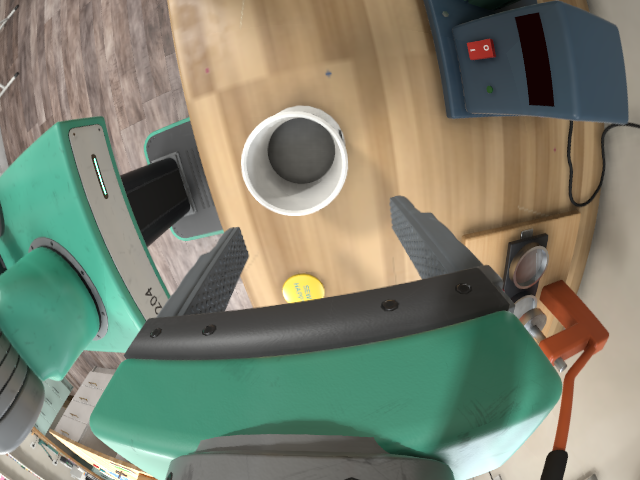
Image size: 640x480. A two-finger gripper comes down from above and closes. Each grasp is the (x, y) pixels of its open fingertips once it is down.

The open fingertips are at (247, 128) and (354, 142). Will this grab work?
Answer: Yes

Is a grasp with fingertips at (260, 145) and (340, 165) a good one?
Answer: Yes

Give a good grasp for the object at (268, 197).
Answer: [[264, 131], [337, 169]]

